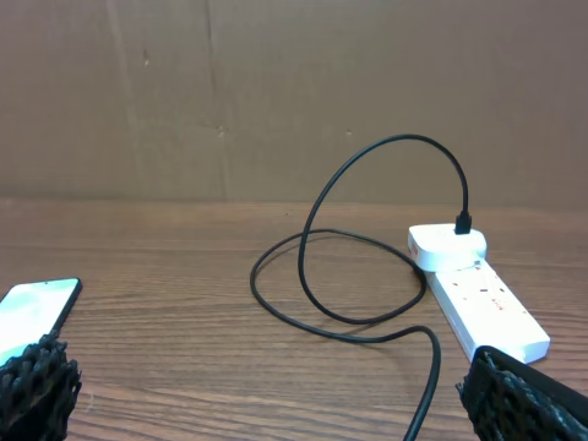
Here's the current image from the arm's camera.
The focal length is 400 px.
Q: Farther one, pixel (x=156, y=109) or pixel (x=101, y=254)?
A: pixel (x=156, y=109)
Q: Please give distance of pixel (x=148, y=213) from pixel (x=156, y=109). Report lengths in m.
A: 0.161
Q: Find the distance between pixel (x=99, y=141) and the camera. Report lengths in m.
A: 0.632
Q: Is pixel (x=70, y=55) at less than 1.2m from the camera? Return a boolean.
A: True
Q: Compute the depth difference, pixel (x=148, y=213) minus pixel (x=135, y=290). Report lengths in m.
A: 0.182
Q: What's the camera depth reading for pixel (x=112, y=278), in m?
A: 0.451
